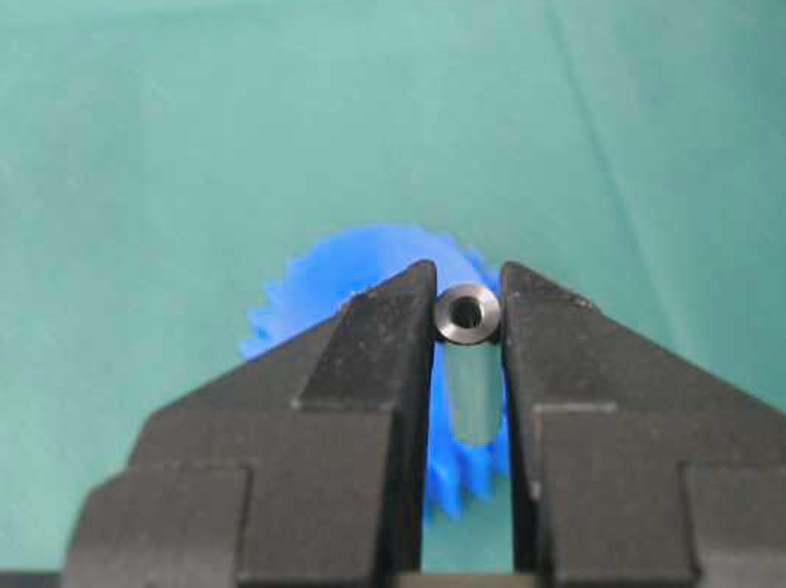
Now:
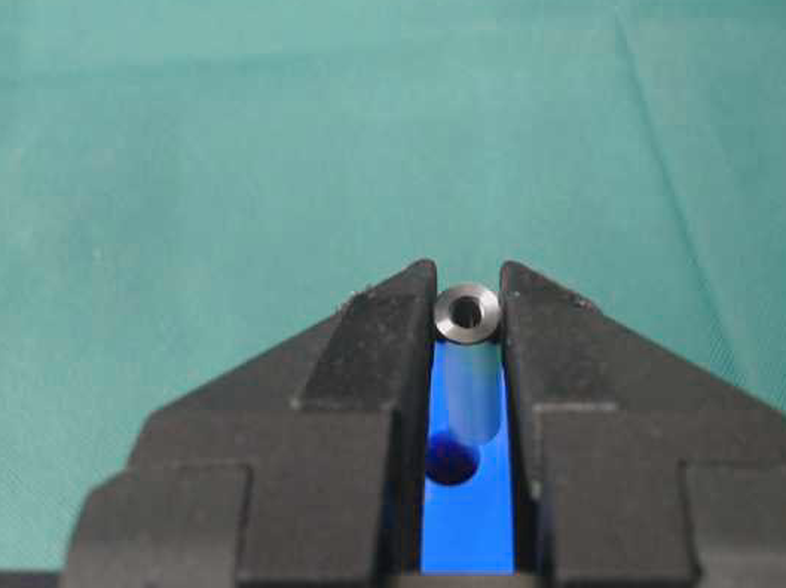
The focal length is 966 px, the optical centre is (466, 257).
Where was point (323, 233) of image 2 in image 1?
[276, 160]
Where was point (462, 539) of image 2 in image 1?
hidden
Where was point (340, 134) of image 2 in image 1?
[289, 74]
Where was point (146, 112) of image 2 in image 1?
[111, 63]
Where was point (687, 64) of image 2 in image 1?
[602, 1]
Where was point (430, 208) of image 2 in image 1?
[372, 134]
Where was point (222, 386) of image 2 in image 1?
on the gripper
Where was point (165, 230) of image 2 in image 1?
[133, 164]
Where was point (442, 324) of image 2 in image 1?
moved
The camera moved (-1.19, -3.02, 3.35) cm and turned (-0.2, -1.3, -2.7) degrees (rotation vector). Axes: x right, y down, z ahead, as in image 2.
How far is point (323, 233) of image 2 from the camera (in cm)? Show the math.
Same point in image 1: (276, 160)
Lens distortion: small
Corrected for the turn = (276, 160) rotated by (0.2, 1.3, 2.7) degrees = (303, 149)
Disparity in y = 149 - 233 = -84 px
Pixels from centre = 149 - 257 = -108 px
Depth = (focal length × move down - pixels from centre × move ahead) / disparity = (966 × (-3.02) - (-108) × 3.35) / (-84) = (-2917.32 - (-361.8)) / (-84) = -2555.52 / (-84) = 30.4 cm
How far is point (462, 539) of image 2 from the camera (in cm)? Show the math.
Same point in image 1: hidden, so can't triangulate
Depth ≈ 20.3 cm
